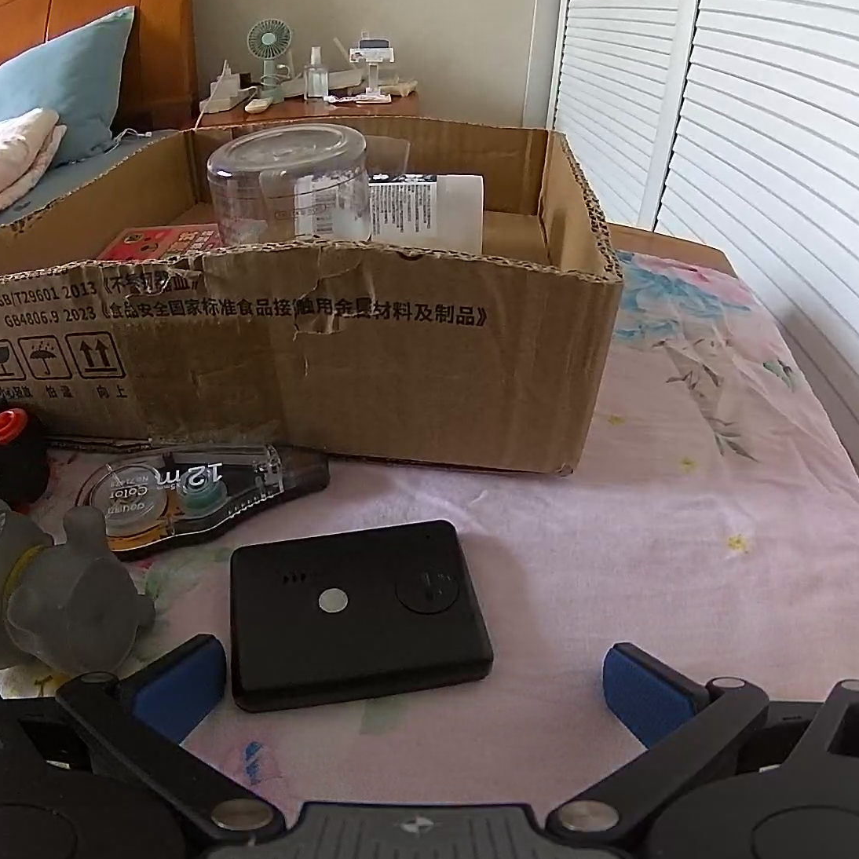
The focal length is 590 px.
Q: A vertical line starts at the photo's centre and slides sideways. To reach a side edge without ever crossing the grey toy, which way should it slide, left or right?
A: right
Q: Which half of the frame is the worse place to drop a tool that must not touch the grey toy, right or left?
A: left
